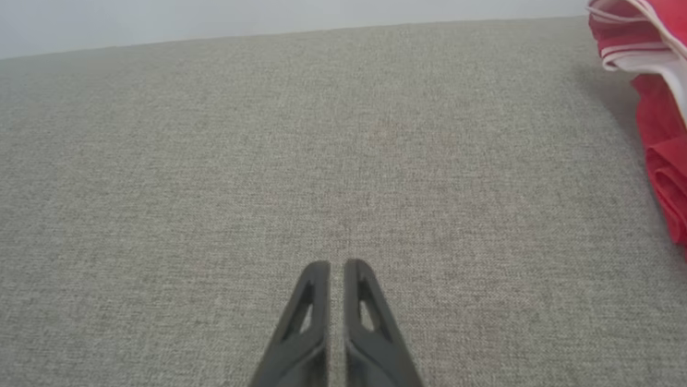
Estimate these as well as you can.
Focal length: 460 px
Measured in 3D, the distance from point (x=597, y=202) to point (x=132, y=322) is 0.185 meters.
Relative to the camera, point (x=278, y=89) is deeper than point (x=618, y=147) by 0.077 meters.
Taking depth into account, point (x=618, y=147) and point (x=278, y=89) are 0.185 meters apart.
